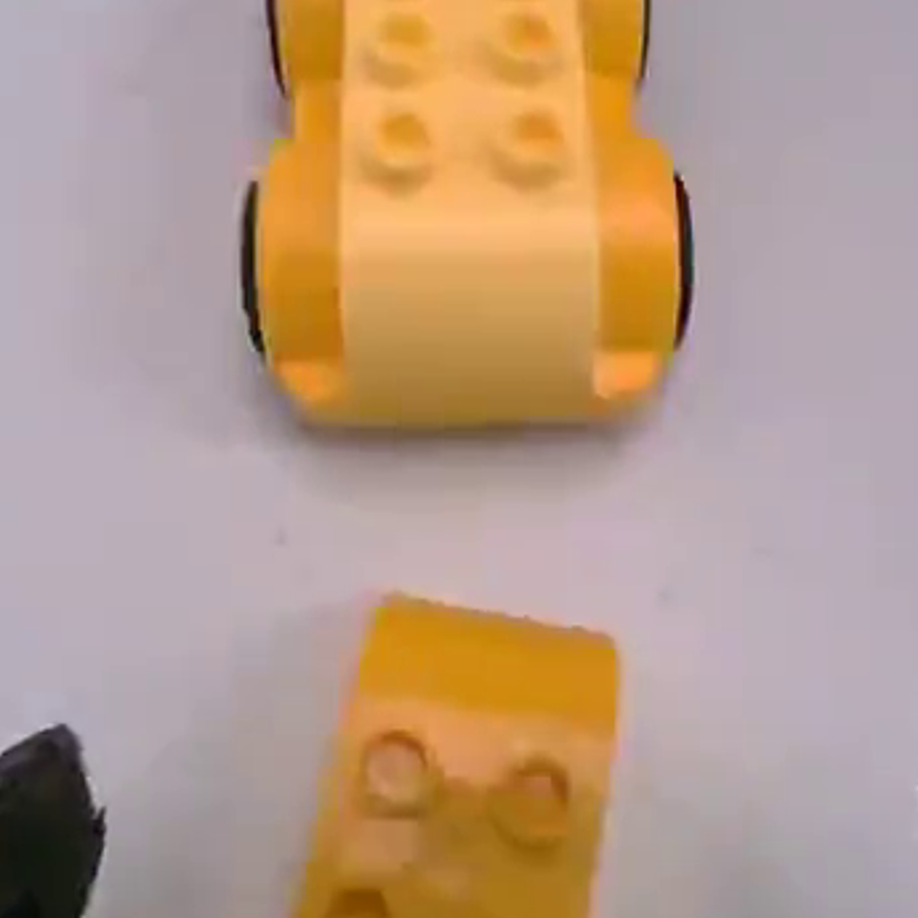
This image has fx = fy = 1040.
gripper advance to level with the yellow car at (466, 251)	5.4 centimetres
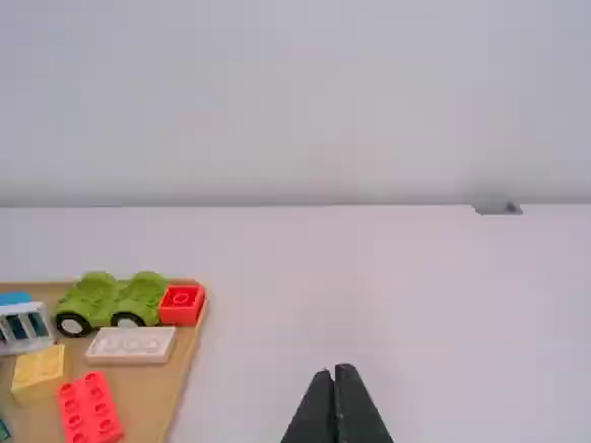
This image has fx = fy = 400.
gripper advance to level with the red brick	12.6 centimetres
